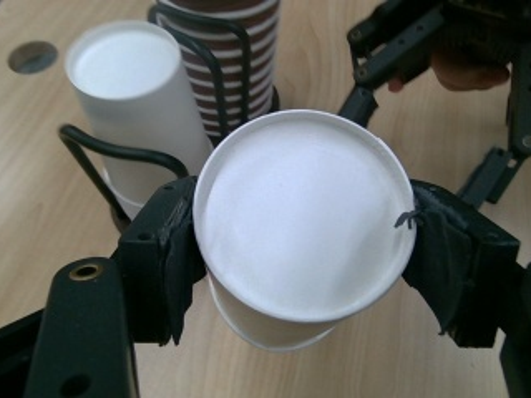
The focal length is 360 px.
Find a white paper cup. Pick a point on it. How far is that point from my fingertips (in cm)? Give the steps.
Where the fingertips would meet: pixel (294, 219), depth ≈ 11.2 cm
White paper cup: pixel (304, 194), depth ≈ 8.9 cm
Forward = object depth - fingertip depth = 8.9 - 11.2 = -2.3 cm
Right of the fingertips ≈ 0.0 cm
Down from the fingertips ≈ -0.7 cm
Total distance = √(forward² + right² + down²) = √((-2.3)² + 0.0² + (-0.7)²) = 2.4 cm
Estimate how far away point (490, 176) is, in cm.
15.5
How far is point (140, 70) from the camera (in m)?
0.170
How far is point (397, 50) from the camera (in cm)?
17.8
